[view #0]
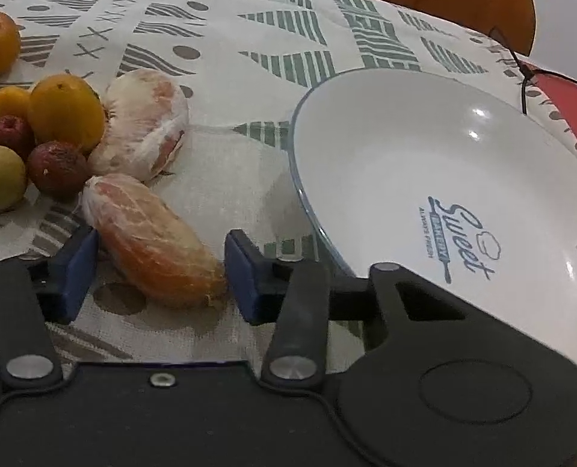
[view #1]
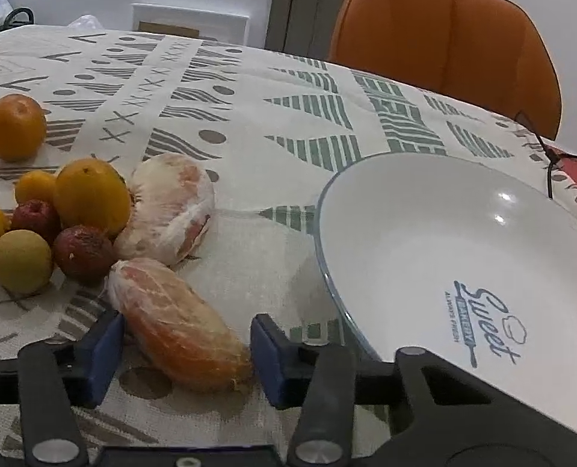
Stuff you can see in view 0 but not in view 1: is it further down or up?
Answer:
down
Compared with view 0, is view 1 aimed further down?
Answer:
no
